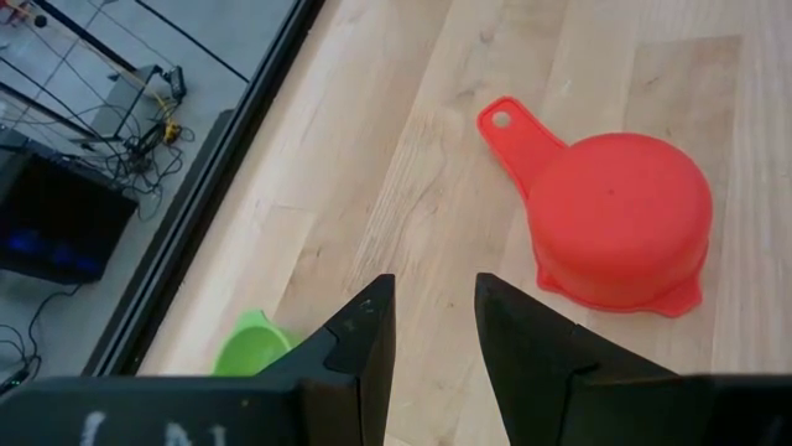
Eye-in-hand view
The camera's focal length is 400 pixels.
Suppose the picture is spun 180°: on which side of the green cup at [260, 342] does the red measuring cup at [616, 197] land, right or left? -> left
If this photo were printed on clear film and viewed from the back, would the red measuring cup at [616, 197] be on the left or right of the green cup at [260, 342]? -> left
